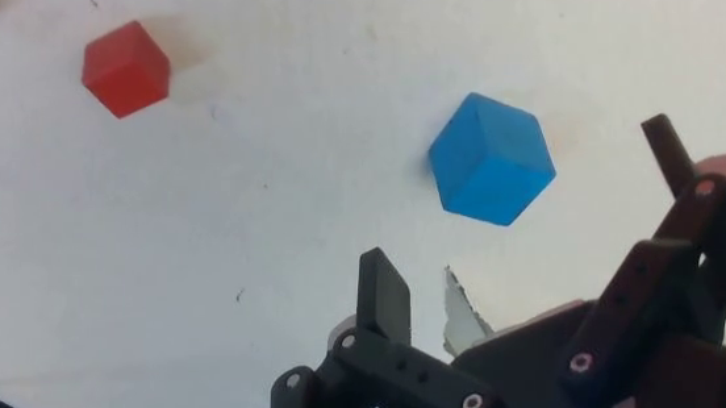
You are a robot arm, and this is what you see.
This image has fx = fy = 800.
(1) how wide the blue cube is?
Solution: 68 millimeters
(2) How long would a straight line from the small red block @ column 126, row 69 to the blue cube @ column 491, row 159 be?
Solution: 191 millimeters
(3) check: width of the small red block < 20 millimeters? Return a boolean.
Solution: false
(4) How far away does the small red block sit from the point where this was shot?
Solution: 379 millimeters
